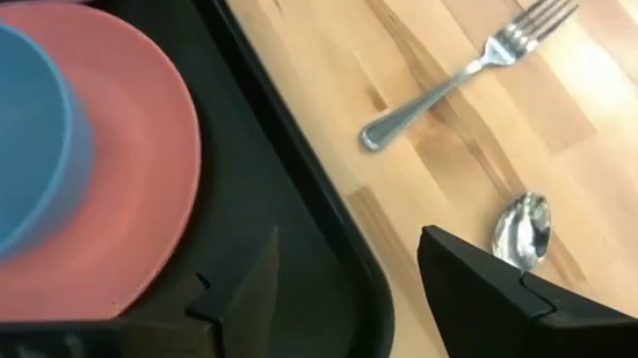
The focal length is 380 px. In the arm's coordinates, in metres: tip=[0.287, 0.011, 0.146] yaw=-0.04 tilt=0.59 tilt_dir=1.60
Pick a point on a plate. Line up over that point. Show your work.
Plate: at (72, 280)
Going straight down, the gripper lands at: (346, 259)
Error right in the picture ≈ -0.181 m
Error up in the picture ≈ -0.015 m
Picture right, in the arm's axes = (cos(yaw), sin(yaw)) = (cos(-0.04), sin(-0.04)) = (0.999, -0.040)
Picture up, in the arm's axes = (-sin(yaw), cos(yaw)) = (0.040, 0.999)
Move = error right * picture right + error up * picture up = -0.181 * (0.999, -0.040) + (-0.015) * (0.040, 0.999) = (-0.181, -0.008) m
Goal = tip + move = (0.287, 0.011) + (-0.181, -0.008) = (0.106, 0.003) m
Length of the move = sqrt((-0.181)^2 + (-0.008)^2) = 0.181 m
Lined up already (within 0.02 m)? 0.181 >= 0.02, so no
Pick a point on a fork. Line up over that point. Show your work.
Fork: at (517, 38)
Going straight down, the gripper lands at: (346, 259)
Error right in the picture ≈ 0.139 m
Error up in the picture ≈ 0.175 m
Picture right, in the arm's axes = (cos(yaw), sin(yaw)) = (cos(-0.04), sin(-0.04)) = (0.999, -0.040)
Picture up, in the arm's axes = (-sin(yaw), cos(yaw)) = (0.040, 0.999)
Move = error right * picture right + error up * picture up = 0.139 * (0.999, -0.040) + 0.175 * (0.040, 0.999) = (0.146, 0.169) m
Goal = tip + move = (0.287, 0.011) + (0.146, 0.169) = (0.433, 0.180) m
Length of the move = sqrt(0.146^2 + 0.169^2) = 0.223 m
Lined up already (within 0.02 m)? 0.223 >= 0.02, so no
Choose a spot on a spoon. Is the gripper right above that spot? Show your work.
Spoon: at (523, 225)
Going straight down, the gripper lands at: (346, 259)
Error right in the picture ≈ 0.120 m
Error up in the picture ≈ 0.024 m
Picture right, in the arm's axes = (cos(yaw), sin(yaw)) = (cos(-0.04), sin(-0.04)) = (0.999, -0.040)
Picture up, in the arm's axes = (-sin(yaw), cos(yaw)) = (0.040, 0.999)
Move = error right * picture right + error up * picture up = 0.120 * (0.999, -0.040) + 0.024 * (0.040, 0.999) = (0.121, 0.019) m
Goal = tip + move = (0.287, 0.011) + (0.121, 0.019) = (0.408, 0.030) m
Length of the move = sqrt(0.121^2 + 0.019^2) = 0.122 m
Lined up (within 0.02 m)? 0.122 >= 0.02, so no
